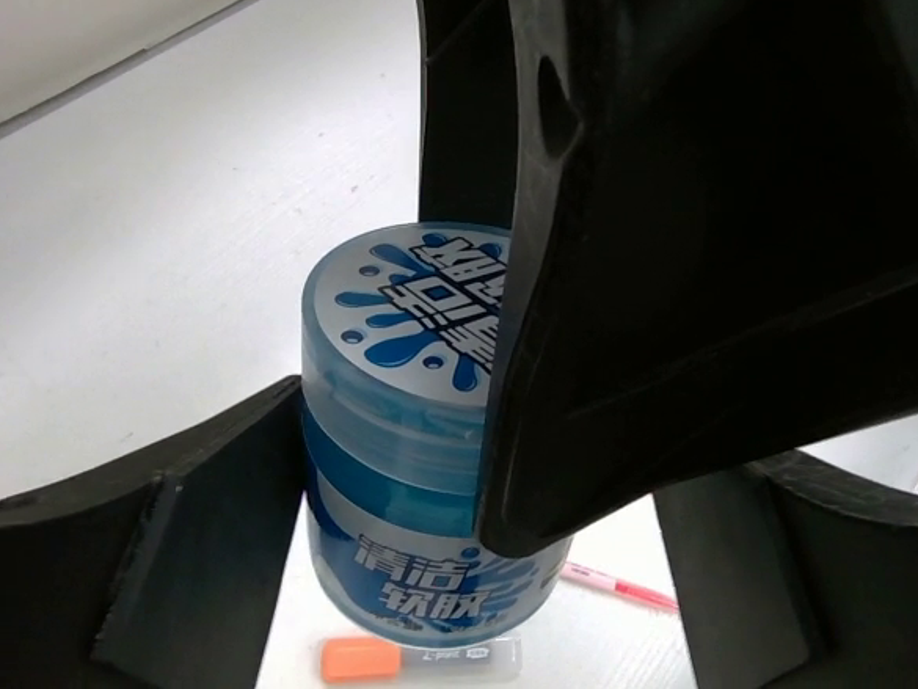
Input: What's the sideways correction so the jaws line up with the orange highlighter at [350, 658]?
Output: Left: 8.1 cm.
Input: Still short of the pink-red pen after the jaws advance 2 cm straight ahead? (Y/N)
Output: Y.
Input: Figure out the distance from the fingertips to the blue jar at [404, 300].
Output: 4.5 cm.
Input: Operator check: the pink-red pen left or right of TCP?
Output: Right.
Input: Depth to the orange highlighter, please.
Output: 35.1 cm.
